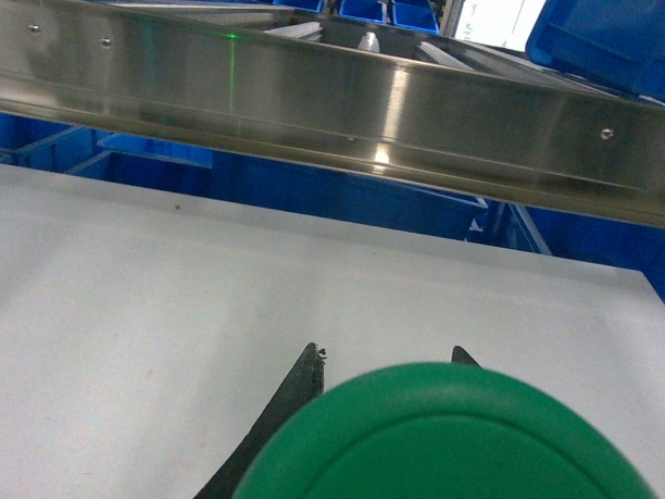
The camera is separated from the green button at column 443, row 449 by 6 centimeters.
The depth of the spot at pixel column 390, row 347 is 35 centimeters.
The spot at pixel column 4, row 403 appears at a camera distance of 27 centimeters.
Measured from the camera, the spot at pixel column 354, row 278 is 40 centimeters away.
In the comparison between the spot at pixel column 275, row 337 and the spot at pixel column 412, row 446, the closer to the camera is the spot at pixel column 412, row 446.
